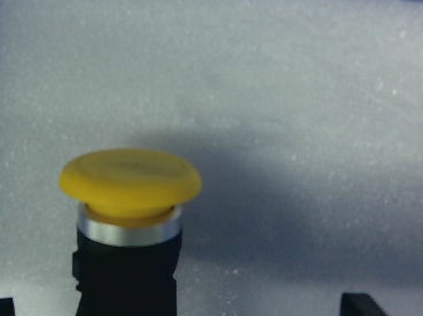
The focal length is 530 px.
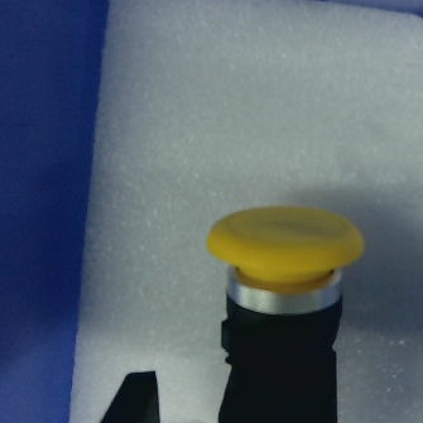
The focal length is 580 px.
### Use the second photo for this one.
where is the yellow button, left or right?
right

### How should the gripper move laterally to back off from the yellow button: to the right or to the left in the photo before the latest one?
right

